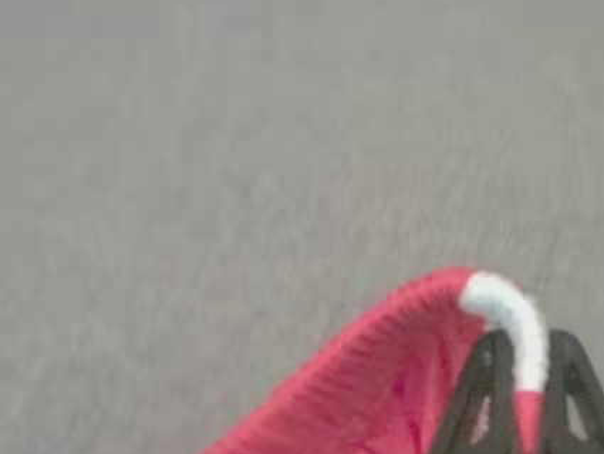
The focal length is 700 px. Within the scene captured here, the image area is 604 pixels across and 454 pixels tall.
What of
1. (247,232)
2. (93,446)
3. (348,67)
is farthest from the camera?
(348,67)

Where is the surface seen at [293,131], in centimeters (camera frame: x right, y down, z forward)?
(-0.2, -3.6, 28.3)

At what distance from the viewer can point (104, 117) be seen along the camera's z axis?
0.29 meters

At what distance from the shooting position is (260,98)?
29.6cm

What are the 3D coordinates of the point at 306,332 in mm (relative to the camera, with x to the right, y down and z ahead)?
(2, 33, 224)

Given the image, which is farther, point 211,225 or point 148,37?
point 148,37

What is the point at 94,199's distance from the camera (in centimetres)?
26.3

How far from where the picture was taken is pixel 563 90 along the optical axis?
306 mm

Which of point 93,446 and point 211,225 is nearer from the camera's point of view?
point 93,446

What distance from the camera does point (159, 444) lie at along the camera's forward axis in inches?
7.99

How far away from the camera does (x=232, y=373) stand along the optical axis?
0.22 m

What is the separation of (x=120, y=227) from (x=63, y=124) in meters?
0.06

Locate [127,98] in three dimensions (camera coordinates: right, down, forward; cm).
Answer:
(-6.1, -4.7, 29.6)

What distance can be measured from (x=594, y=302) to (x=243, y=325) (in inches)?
4.68

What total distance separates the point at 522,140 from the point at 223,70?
123mm

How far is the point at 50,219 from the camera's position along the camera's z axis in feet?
0.84

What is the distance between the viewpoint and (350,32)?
0.33 metres

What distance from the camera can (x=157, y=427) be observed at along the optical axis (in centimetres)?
20.6

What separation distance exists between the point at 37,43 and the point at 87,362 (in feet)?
0.50

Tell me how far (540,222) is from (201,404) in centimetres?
13.5

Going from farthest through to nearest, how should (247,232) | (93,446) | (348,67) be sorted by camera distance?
1. (348,67)
2. (247,232)
3. (93,446)

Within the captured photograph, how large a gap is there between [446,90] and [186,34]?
10.9 centimetres
